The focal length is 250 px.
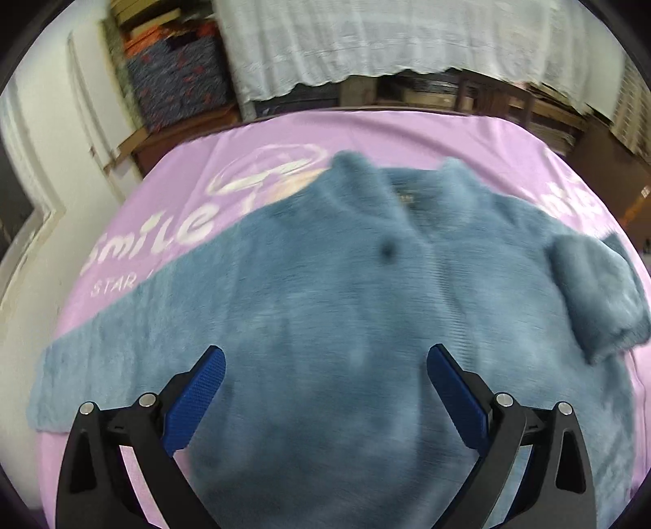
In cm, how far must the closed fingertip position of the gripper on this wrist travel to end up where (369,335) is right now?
2.4

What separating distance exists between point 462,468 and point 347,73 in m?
1.112

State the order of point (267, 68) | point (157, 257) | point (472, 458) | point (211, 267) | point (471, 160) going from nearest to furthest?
point (472, 458), point (211, 267), point (157, 257), point (471, 160), point (267, 68)

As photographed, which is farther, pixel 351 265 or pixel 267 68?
pixel 267 68

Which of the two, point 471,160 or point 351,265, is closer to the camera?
point 351,265

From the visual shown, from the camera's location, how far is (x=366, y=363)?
123 mm

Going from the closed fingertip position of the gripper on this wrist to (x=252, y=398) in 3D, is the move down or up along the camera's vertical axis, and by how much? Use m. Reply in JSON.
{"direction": "down", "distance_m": 0.029}

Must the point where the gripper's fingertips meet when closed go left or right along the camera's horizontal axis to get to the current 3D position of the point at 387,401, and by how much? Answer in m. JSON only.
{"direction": "right", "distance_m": 0.030}

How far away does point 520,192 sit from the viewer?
0.728ft

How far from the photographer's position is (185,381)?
7.6 centimetres

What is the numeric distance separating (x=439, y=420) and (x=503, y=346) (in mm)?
58

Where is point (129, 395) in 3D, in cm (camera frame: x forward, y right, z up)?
(11.6, -13.5, -8.1)

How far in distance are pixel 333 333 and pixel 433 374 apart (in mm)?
59

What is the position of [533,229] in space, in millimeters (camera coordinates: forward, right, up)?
(171, 193, 45)

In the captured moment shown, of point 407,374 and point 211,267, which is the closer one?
point 407,374

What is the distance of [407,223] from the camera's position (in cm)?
18.5

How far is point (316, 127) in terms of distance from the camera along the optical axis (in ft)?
1.215

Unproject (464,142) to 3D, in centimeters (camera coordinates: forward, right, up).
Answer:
(32.5, 22.8, 22.5)

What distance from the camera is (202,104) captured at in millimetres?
903

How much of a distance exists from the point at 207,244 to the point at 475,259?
21.1 cm

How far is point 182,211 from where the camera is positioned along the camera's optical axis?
263 millimetres

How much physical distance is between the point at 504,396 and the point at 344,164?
197mm

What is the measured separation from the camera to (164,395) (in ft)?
0.219

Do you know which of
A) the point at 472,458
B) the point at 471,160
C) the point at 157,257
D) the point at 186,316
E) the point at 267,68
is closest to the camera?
the point at 472,458

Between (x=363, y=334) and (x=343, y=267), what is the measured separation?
4.8 centimetres

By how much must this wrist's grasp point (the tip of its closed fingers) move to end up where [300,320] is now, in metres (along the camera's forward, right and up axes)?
(0.012, -0.015, 0.010)

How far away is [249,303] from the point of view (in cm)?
15.3
